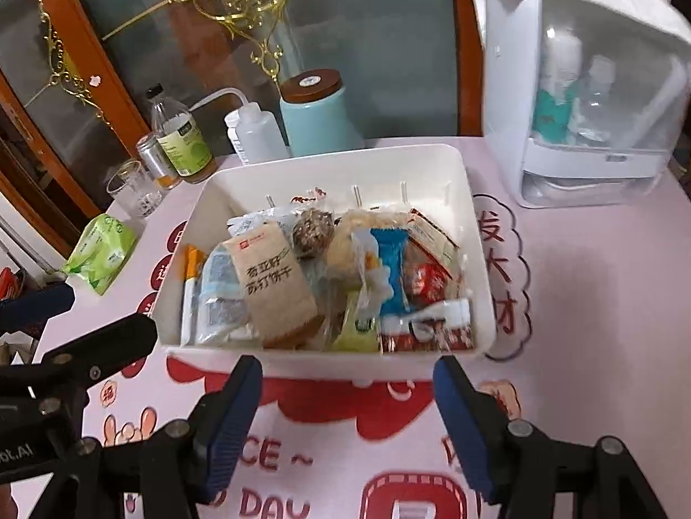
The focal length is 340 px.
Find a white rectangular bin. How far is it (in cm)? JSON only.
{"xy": [427, 177], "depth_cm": 38.2}
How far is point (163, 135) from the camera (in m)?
0.47
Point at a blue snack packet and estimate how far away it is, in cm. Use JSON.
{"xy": [390, 240], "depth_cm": 28.5}
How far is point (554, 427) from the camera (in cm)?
24.3
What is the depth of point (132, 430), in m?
0.31
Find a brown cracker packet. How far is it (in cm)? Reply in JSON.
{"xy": [283, 310], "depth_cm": 28.7}
